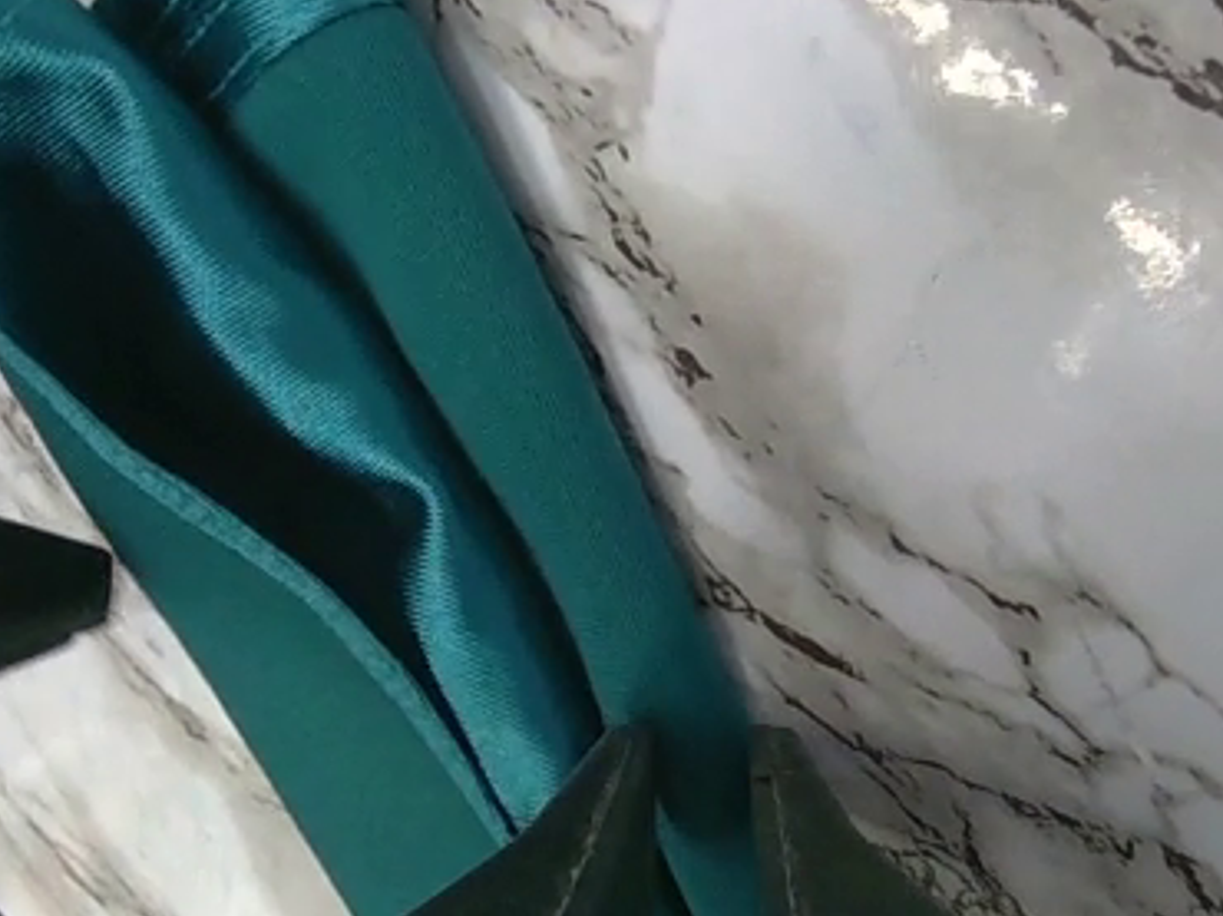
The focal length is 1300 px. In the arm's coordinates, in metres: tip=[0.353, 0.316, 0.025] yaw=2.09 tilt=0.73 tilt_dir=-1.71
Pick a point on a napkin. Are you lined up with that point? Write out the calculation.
Napkin: pixel (355, 448)
Going straight down, the gripper lands at: (705, 755)
Gap right in the picture ≈ -0.038 m
Gap up in the picture ≈ 0.034 m
Picture right, in the arm's axes = (cos(yaw), sin(yaw)) = (cos(2.09), sin(2.09)) = (-0.496, 0.868)
Picture up, in the arm's axes = (-sin(yaw), cos(yaw)) = (-0.868, -0.496)
Move = gap right × picture right + gap up × picture up = -0.038 × (-0.496, 0.868) + 0.034 × (-0.868, -0.496) = (-0.011, -0.050) m
New position = tip + move = (0.353, 0.316) + (-0.011, -0.050) = (0.342, 0.266) m
Distance to move = √((-0.011)² + (-0.050)²) = 0.051 m
Lined up (within 0.02 m)? 0.051 ≥ 0.02, so no
